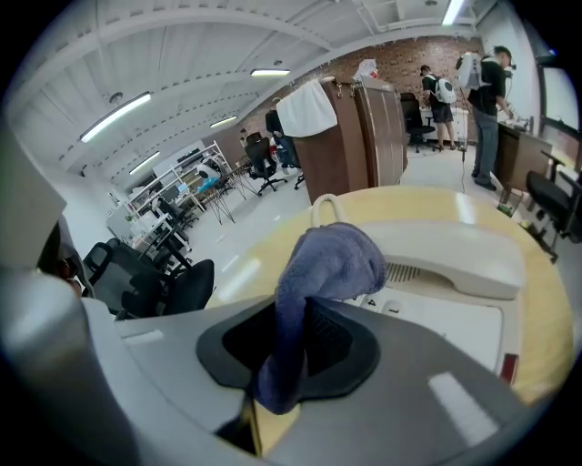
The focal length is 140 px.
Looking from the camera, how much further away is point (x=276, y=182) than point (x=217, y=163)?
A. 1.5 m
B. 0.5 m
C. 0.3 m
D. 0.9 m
D
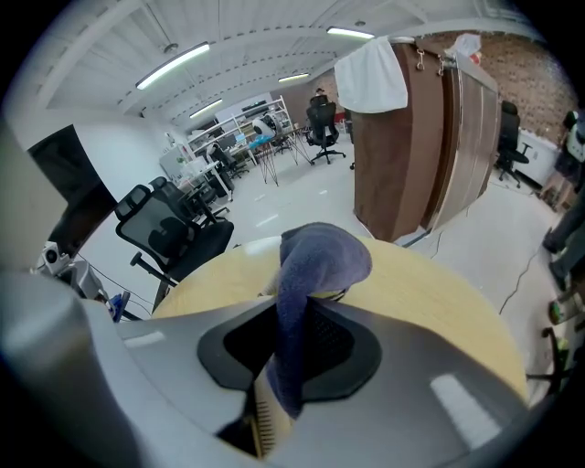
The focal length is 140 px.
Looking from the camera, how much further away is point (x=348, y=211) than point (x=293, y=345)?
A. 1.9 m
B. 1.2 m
B
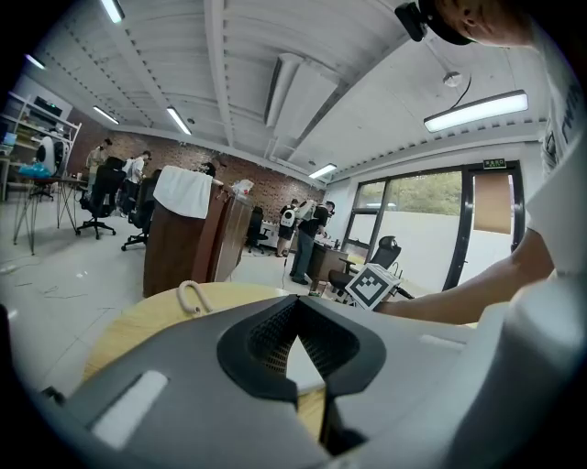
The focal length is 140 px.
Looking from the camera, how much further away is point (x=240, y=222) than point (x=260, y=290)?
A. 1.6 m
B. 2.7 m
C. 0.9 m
C
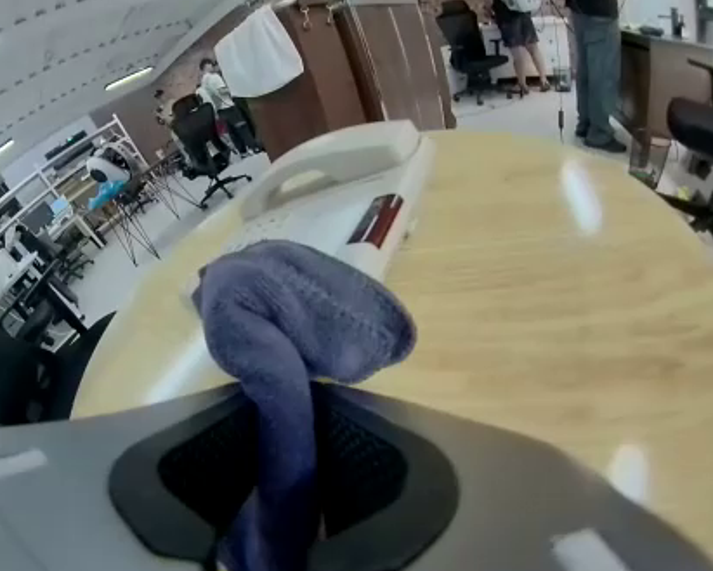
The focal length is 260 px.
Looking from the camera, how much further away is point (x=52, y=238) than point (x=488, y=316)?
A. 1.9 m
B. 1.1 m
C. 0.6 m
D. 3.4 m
A
